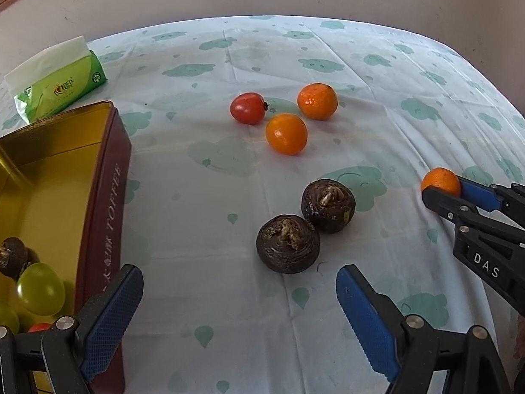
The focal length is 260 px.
Input: Is the red tomato located at column 249, row 108 over 1 cm across?
Output: yes
Input: For moving the red tomato located at column 249, row 108 to the gold tin tray located at column 47, row 185, state the direction in the image: up or down.
Output: down
Input: To place the gold tin tray located at column 47, row 185 at the red tomato located at column 249, row 108, which direction across the image would it travel, left or right?
Output: right
